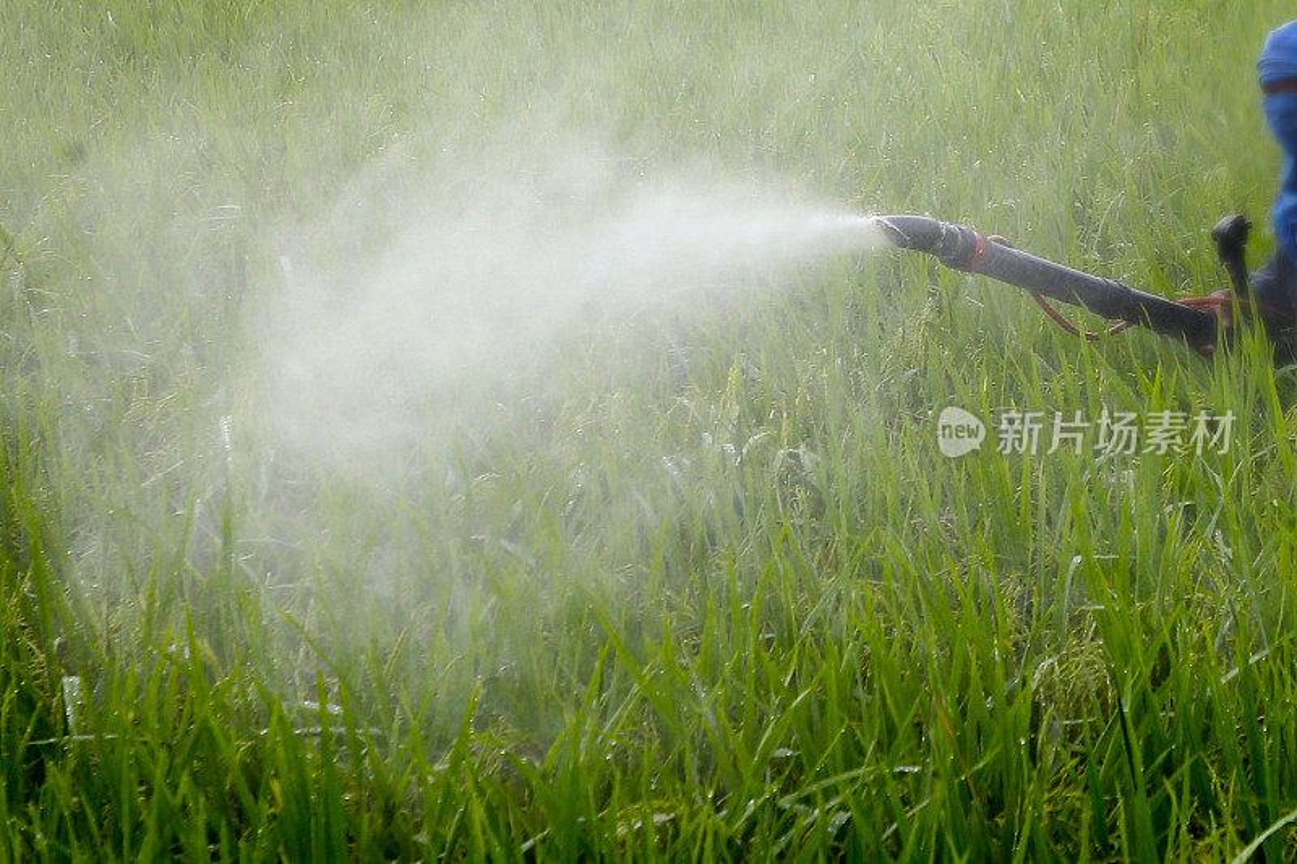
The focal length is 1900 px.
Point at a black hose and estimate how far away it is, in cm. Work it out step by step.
Location: (1048, 278)
Endpoints: (876, 219), (1213, 333)
Apparent span = sqrt((1213 - 876)**2 + (333 - 219)**2) = 356 px
Physical span ~ 75.0 cm
Depth = focal length * physical span / apparent span = 1900 * 75.0 / 356 = 400.3 cm
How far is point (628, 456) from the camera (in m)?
3.837
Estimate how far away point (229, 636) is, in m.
3.386
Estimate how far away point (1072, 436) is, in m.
3.754
